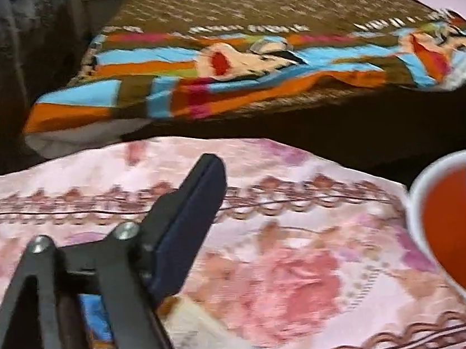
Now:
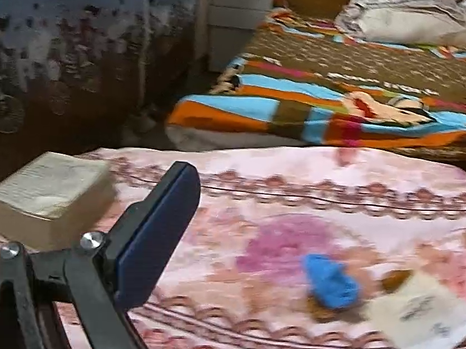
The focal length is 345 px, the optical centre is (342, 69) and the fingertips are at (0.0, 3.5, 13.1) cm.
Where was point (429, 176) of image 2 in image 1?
[227, 160]
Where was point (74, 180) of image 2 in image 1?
out of view
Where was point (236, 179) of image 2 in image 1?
[42, 199]
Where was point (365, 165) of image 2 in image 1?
[155, 160]
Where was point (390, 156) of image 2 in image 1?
[183, 143]
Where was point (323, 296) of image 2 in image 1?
[95, 330]
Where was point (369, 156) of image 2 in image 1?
[160, 148]
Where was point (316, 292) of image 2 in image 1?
[88, 324]
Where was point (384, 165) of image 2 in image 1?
[175, 156]
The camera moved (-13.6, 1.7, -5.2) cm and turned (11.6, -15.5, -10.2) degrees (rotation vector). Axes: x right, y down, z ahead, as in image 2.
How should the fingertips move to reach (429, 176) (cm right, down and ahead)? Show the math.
In image 1: (227, 160)
Lens distortion: too large to triangulate
Depth ≈ 34.3 cm
Right of the camera ≈ 9.2 cm
Down from the camera ≈ 11.3 cm
From the fingertips = (right, down, depth) - fingertips = (9.2, 11.3, 34.3) - (0.0, 3.5, 13.1) = (9.2, 7.8, 21.2) cm
Is that point where the fingertips would close? no
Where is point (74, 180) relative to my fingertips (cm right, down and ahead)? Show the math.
In image 1: out of view, so can't triangulate
Depth ≈ 22.6 cm
Right of the camera ≈ -23.9 cm
Down from the camera ≈ 10.0 cm
From the fingertips = (right, down, depth) - fingertips = (-23.9, 10.0, 22.6) - (0.0, 3.5, 13.1) = (-23.9, 6.5, 9.5) cm
Is that point where the fingertips would close? no
